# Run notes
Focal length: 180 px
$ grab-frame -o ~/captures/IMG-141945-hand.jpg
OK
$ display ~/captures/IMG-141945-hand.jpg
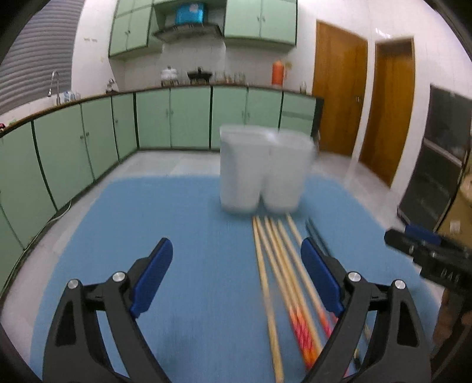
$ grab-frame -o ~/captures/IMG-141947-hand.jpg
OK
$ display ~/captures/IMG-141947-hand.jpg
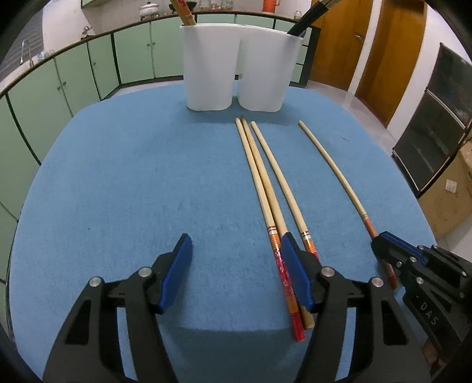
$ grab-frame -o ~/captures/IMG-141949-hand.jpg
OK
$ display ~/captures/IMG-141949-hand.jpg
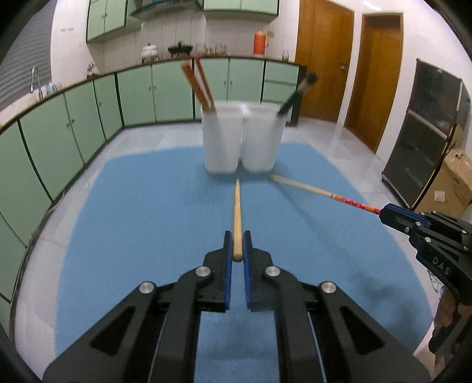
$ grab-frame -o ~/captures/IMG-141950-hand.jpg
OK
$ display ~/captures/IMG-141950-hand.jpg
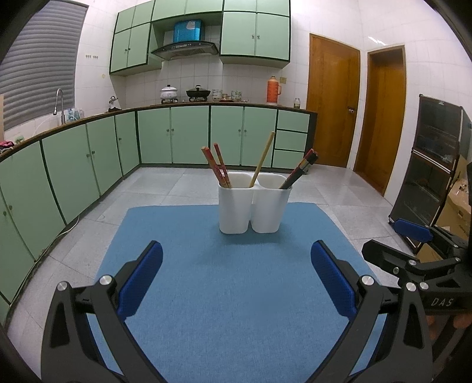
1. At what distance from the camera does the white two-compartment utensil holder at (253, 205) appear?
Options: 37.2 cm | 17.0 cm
37.2 cm
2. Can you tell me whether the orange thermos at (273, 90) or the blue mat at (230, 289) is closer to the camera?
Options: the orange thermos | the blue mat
the blue mat
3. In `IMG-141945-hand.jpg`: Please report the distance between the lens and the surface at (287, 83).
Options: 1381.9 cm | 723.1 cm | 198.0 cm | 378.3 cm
198.0 cm
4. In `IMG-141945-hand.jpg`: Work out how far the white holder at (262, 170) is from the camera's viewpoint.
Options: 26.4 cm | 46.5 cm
26.4 cm
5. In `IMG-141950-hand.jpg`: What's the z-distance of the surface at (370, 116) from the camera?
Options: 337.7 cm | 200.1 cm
200.1 cm
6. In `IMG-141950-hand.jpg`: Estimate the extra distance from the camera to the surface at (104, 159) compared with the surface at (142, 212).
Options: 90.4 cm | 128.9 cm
90.4 cm
